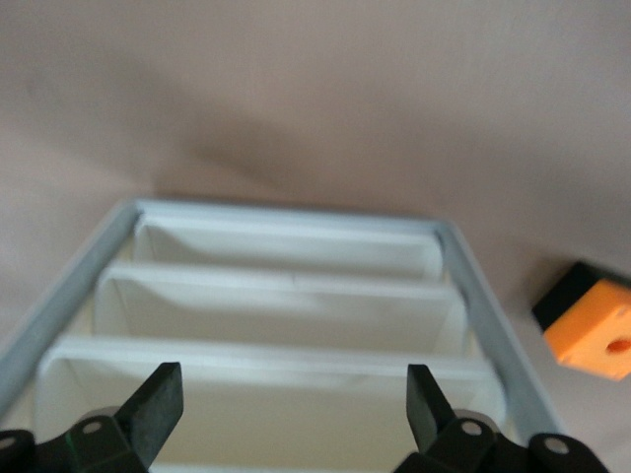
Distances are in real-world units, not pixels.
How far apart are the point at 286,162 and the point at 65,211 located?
0.700ft

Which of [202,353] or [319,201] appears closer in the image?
[202,353]

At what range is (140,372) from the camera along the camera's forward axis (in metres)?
0.214

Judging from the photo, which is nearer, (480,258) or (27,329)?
(27,329)

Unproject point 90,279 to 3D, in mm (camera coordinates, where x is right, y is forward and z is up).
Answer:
(-151, 250, -26)

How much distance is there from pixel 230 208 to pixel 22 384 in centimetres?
18.6

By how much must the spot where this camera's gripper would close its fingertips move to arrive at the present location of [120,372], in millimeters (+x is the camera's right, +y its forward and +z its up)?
(-101, 50, -13)

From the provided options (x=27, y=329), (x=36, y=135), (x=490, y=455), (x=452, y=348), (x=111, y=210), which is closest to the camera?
(x=490, y=455)

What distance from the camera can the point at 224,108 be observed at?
0.289 m

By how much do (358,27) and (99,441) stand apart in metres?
0.264

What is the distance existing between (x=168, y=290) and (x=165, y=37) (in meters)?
0.176

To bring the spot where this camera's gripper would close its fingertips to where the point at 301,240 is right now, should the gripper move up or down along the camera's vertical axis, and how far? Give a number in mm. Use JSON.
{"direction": "up", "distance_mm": 62}

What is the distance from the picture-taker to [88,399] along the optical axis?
0.227m

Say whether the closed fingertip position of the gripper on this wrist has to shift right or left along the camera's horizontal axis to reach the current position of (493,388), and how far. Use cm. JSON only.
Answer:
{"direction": "right", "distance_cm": 10.9}

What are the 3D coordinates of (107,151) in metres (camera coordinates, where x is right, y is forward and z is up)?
(-0.174, 0.313, 0.074)

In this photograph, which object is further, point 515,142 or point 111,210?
point 111,210

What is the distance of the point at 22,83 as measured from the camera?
0.284m

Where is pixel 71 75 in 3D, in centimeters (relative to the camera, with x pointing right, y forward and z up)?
(-18.2, 27.9, 12.2)

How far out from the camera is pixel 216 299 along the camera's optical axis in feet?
0.906

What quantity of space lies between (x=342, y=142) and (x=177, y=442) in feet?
0.826

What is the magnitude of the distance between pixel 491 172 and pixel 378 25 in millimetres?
147

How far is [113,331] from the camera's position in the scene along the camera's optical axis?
0.877ft

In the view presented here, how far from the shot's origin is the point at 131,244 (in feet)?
0.982

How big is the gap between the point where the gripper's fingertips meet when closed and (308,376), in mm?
56

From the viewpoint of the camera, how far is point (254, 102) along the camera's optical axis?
286 millimetres

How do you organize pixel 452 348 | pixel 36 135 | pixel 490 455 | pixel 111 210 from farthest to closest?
pixel 111 210, pixel 36 135, pixel 452 348, pixel 490 455

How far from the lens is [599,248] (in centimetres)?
35.0
